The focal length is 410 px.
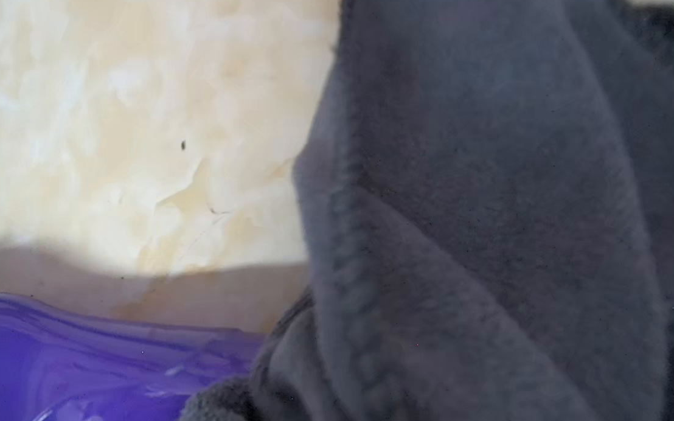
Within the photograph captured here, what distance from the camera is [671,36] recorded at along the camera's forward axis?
114mm

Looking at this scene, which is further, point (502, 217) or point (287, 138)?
point (287, 138)

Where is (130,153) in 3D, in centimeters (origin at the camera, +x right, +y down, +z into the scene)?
(-8.4, -2.2, 15.6)

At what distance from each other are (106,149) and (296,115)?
0.085 m

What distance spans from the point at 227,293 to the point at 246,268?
11mm

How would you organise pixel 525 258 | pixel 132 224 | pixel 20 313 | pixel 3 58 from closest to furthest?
pixel 525 258 → pixel 20 313 → pixel 132 224 → pixel 3 58

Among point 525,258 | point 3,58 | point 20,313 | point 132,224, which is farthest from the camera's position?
point 3,58

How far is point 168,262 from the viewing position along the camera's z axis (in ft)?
0.477

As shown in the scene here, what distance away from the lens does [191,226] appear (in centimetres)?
14.5

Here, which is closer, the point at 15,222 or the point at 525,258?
the point at 525,258

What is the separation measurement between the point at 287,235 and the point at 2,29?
0.607 feet

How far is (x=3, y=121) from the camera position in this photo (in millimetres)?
178

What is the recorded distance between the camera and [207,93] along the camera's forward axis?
0.491ft

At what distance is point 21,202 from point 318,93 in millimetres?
149

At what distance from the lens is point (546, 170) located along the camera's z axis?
106mm

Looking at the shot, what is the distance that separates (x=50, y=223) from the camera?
0.534ft

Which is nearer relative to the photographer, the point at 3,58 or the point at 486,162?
the point at 486,162

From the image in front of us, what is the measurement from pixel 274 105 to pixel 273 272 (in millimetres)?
53

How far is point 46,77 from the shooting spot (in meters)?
0.173

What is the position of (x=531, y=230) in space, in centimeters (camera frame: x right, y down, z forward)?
(4.1, 0.5, 10.2)

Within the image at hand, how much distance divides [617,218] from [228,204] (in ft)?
0.343

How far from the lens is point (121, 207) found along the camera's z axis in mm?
154

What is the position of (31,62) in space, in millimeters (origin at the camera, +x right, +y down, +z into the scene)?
(-146, -67, 176)
